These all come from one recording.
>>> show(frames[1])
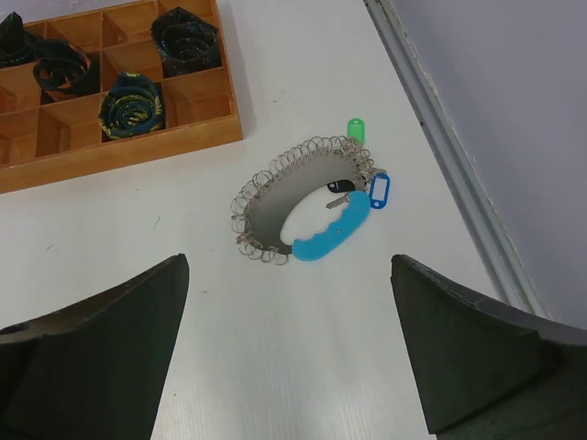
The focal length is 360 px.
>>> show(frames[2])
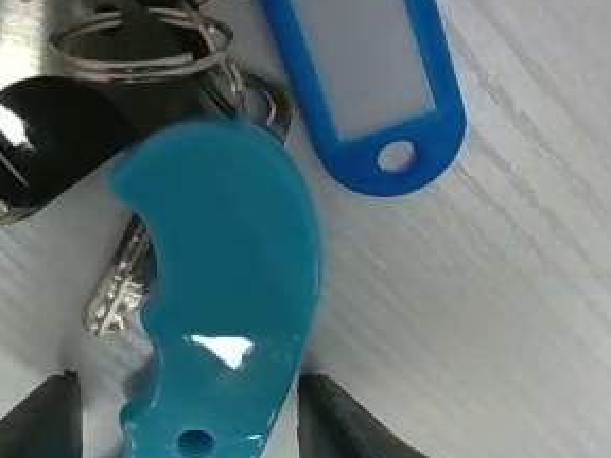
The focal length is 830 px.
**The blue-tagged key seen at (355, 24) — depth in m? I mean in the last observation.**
0.118 m

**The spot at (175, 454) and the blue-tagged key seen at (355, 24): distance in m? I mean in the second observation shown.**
0.078 m

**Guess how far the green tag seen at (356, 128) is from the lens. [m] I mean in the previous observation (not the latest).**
0.482 m

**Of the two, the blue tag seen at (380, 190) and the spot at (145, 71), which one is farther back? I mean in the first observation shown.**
The spot at (145, 71)

